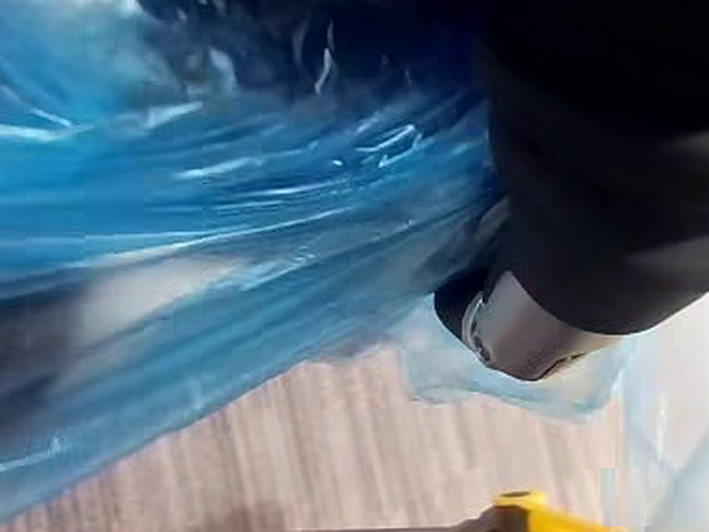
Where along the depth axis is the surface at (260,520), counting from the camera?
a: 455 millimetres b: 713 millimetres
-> b
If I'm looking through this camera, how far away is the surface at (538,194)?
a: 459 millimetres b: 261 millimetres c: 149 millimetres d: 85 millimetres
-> d
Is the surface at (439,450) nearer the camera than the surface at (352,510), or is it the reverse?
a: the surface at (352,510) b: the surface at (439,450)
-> a
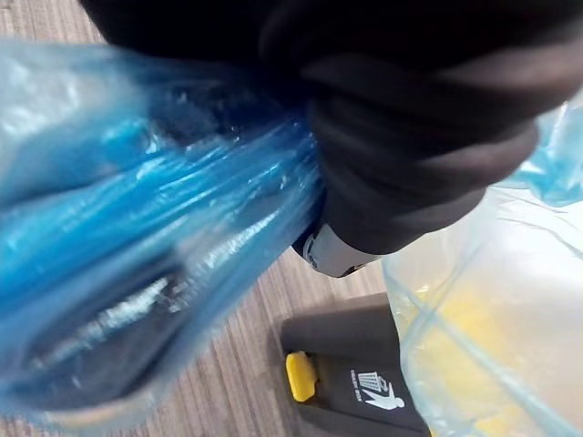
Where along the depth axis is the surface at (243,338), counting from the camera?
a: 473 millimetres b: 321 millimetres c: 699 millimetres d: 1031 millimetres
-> c
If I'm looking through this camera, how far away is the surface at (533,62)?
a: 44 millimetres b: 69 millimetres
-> a
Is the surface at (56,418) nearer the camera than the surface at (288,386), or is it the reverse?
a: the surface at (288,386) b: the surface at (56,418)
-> b
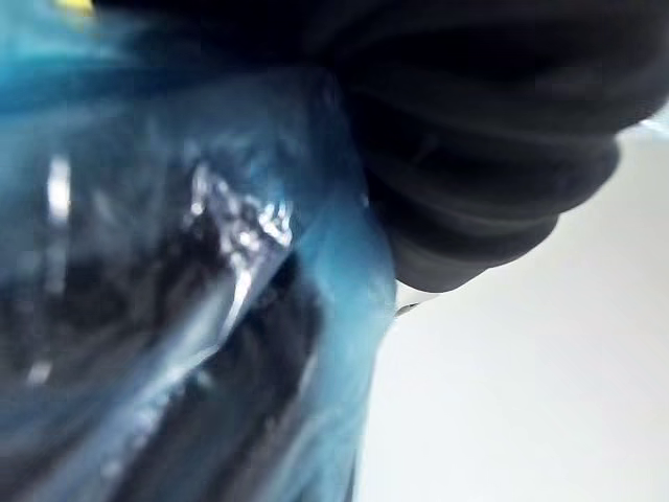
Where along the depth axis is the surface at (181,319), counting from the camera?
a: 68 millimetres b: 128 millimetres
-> a
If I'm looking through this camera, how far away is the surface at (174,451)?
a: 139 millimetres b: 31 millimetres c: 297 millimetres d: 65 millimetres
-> d
